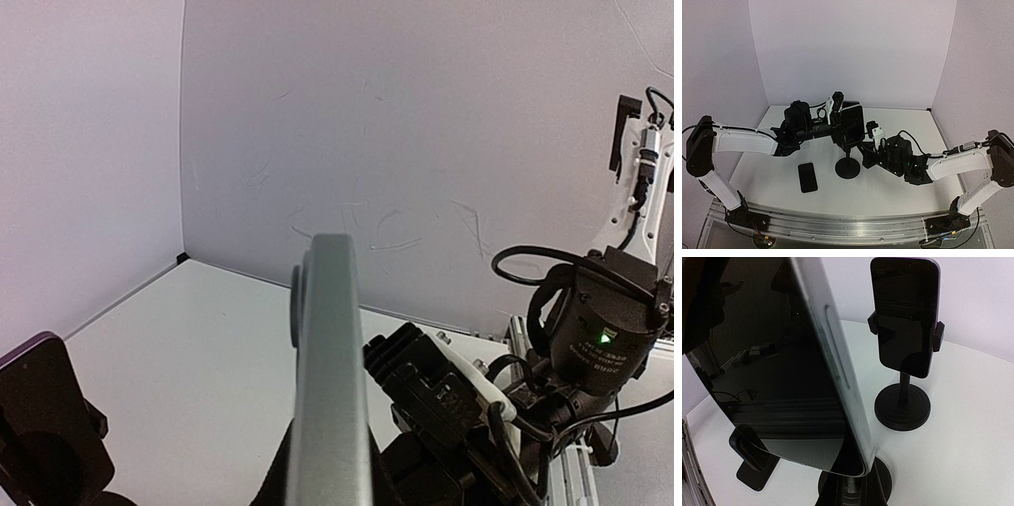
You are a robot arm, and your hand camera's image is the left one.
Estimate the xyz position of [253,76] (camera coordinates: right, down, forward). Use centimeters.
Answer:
(-14.1, -32.7, 62.6)

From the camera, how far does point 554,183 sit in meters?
0.526

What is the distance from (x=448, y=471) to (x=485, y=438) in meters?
0.024

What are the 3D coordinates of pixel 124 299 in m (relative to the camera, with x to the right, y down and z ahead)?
(-0.411, 0.107, 0.647)

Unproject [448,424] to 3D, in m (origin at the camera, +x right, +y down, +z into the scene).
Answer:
(0.045, 0.065, 0.116)

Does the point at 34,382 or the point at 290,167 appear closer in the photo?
the point at 34,382

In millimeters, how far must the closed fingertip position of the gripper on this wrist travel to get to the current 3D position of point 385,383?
28

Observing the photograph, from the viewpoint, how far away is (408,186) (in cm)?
61.5

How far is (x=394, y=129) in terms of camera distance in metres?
0.586

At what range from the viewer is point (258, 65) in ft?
2.016

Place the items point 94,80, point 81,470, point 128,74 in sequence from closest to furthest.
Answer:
point 81,470, point 94,80, point 128,74

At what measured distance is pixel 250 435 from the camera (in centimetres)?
39.4

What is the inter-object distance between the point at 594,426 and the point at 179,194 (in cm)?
92.4

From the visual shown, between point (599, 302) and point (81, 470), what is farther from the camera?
point (81, 470)

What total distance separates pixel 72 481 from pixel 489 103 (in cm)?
68.6

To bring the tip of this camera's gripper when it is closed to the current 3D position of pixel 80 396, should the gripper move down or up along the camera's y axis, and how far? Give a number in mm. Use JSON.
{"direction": "down", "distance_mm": 38}

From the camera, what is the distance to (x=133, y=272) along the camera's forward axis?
67.6 cm

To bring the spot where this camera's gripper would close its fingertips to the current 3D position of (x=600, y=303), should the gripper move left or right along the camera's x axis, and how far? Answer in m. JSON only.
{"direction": "right", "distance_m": 0.127}

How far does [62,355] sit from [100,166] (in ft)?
1.654

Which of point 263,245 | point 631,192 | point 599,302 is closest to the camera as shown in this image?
point 599,302

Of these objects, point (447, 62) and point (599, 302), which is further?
point (447, 62)

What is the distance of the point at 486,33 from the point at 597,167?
29.7 cm

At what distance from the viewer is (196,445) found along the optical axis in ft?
1.206

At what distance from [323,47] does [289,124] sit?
6.19 inches

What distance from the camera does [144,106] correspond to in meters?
0.599

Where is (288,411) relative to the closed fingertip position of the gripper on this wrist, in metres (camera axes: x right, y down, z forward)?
(-0.050, 0.163, 0.344)

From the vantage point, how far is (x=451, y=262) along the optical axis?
0.636m
